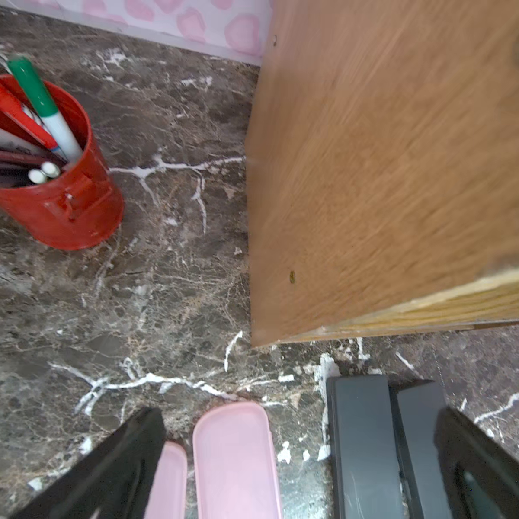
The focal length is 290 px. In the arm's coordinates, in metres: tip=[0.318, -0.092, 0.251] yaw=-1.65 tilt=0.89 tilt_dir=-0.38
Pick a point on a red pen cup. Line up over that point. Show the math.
Red pen cup: pixel (59, 197)
Where the gripper would land: (220, 393)
Error right in the image ≈ -0.142 m
Error up in the image ≈ 0.134 m
Image right, in the arm's axes = (cos(yaw), sin(yaw)) = (cos(-1.65), sin(-1.65)) = (-0.079, -0.997)
Image up, in the arm's axes = (-sin(yaw), cos(yaw)) = (0.997, -0.079)
Move = error right × image right + error up × image up = -0.142 × (-0.079, -0.997) + 0.134 × (0.997, -0.079) = (0.145, 0.131) m
Target = tip + move = (0.318, -0.092) + (0.145, 0.131) = (0.463, 0.039) m
Length of the move = √(0.145² + 0.131²) = 0.195 m
Lined up before moving (within 0.02 m)? 0.195 ≥ 0.02, so no
